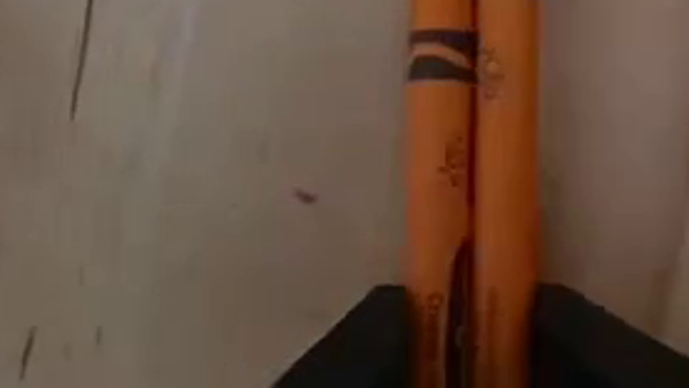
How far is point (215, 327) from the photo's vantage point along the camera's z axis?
0.109m

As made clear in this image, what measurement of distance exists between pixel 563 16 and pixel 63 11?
0.217ft

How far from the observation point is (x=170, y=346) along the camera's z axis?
11.0 centimetres

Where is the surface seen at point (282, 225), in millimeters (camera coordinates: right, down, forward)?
(-8, 4, 108)

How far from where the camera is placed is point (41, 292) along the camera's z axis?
113mm

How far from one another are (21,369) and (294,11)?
61 millimetres

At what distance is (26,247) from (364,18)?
0.055 meters

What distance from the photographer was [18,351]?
0.114 meters

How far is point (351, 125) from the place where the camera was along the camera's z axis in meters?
0.106

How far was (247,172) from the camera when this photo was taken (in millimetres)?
108

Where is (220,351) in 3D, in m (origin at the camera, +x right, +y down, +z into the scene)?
(-0.016, 0.021, 0.110)

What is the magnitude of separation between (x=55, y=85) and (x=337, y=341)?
5.5 centimetres

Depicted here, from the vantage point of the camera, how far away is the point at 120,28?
110mm

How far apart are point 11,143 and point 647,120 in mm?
85

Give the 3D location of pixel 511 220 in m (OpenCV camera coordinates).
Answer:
(0.020, 0.003, 0.095)

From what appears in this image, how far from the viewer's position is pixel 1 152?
0.370 feet

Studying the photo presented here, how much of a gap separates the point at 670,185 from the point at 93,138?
0.076 m

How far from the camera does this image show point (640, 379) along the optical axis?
74mm
